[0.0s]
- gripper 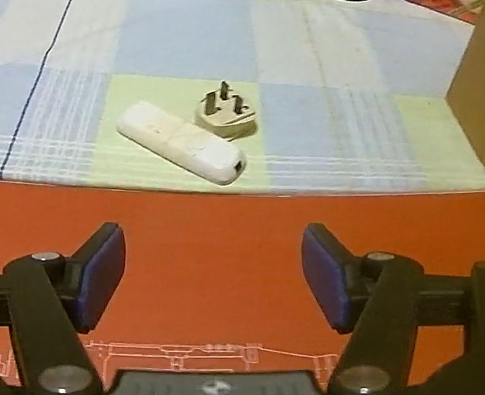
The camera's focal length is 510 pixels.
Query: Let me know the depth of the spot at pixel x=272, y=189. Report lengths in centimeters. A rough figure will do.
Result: 43
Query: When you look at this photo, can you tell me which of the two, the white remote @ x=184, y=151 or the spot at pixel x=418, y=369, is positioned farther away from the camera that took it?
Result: white remote @ x=184, y=151
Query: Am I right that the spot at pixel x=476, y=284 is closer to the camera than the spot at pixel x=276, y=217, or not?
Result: Yes
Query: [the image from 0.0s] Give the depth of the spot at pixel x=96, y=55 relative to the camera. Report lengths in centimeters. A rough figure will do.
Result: 50
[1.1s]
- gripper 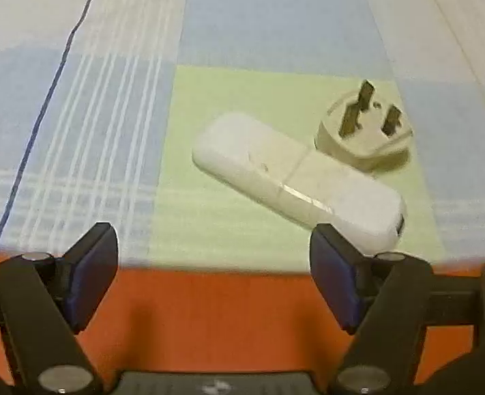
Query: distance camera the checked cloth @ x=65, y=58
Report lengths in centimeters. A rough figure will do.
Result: 31
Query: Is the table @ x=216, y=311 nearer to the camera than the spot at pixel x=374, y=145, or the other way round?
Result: table @ x=216, y=311
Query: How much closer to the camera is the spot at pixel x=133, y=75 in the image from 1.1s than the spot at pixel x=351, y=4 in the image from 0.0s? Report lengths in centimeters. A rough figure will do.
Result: 34
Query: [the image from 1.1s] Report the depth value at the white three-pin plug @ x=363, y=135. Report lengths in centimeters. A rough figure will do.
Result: 27
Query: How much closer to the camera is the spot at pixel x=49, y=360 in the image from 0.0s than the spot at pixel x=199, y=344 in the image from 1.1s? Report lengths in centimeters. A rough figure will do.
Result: 15
